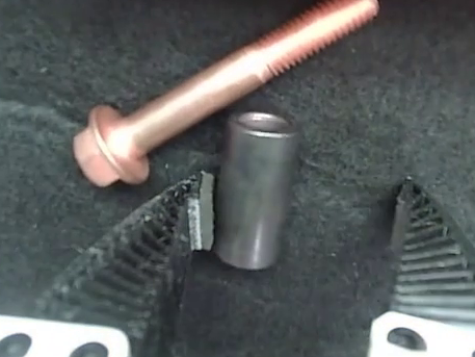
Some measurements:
Operator: Before I do anything, I need to know how wide the loose sleeve at column 256, row 190 is.
Robot: 2.1 centimeters
Operator: Depth reading at the loose bolt at column 216, row 92?
Robot: 12.4 centimeters
Operator: What's the real length of the loose sleeve at column 256, row 190, longest dimension?
Robot: 4.3 centimeters
Operator: Can you tell how far the loose sleeve at column 256, row 190 is from the camera?
Robot: 12.6 centimeters
